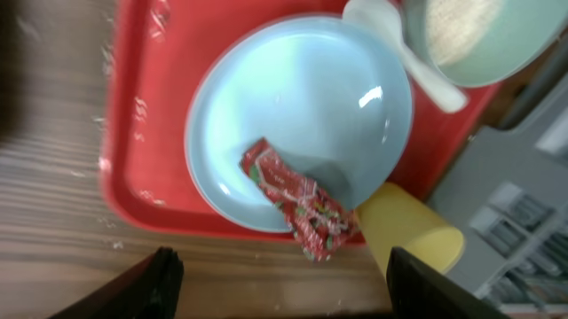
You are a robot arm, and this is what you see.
Q: how far to strafe and how far to raise or lower to aim at the red tray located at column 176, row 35
(Unit: m)
A: 0.069 m left, then 0.064 m up
Q: Question for the scene: gripper goes 0.068 m ahead in its facing direction — is the red tray still beyond it? (Y/N)
A: Y
Q: What movement along the gripper's own three axes takes its tips to the pale blue plate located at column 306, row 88, in m?
A: 0.018 m right, then 0.025 m up, then 0.153 m forward
Q: Work out how far left or right the small yellow cup is from the claw. (Unit: m)
A: 0.098 m right
